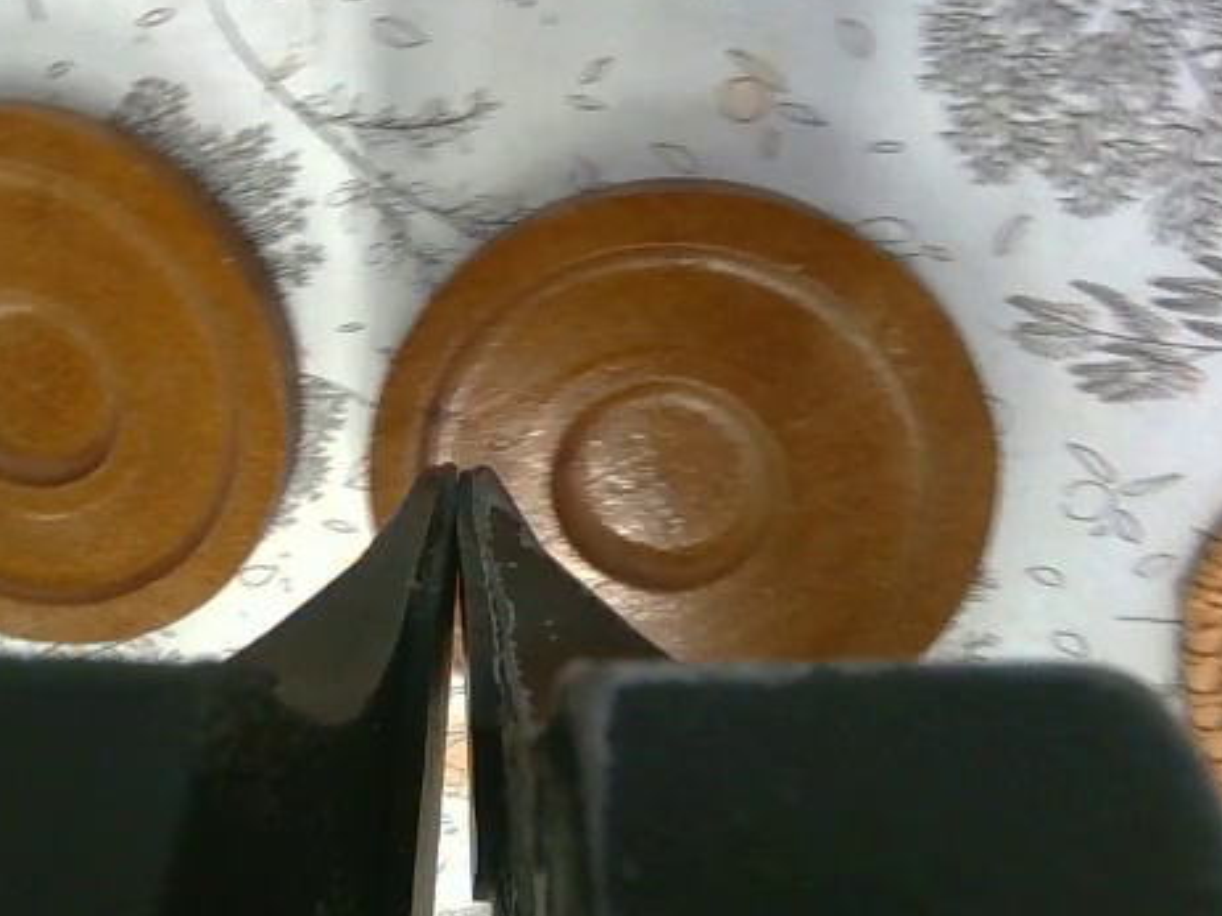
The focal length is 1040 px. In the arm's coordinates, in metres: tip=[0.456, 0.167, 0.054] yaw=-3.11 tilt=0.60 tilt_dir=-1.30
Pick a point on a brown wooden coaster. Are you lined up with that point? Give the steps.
Brown wooden coaster: pixel (692, 410)
Spot straight below the gripper: (493, 403)
Error right in the picture: about 0.035 m
Error up in the picture: about 0.000 m
Picture right, in the arm's axes = (cos(yaw), sin(yaw)) = (cos(-3.11), sin(-3.11)) = (-1.000, -0.032)
Picture up, in the arm's axes = (-sin(yaw), cos(yaw)) = (0.032, -1.000)
Move = error right * picture right + error up * picture up = 0.035 * (-1.000, -0.032) + 0.000 * (0.032, -1.000) = (-0.035, -0.001) m
Target = tip + move = (0.456, 0.167) + (-0.035, -0.001) = (0.421, 0.166) m
Length of the move = sqrt((-0.035)^2 + (-0.001)^2) = 0.035 m
Lined up (within 0.02 m)? 0.035 >= 0.02, so no
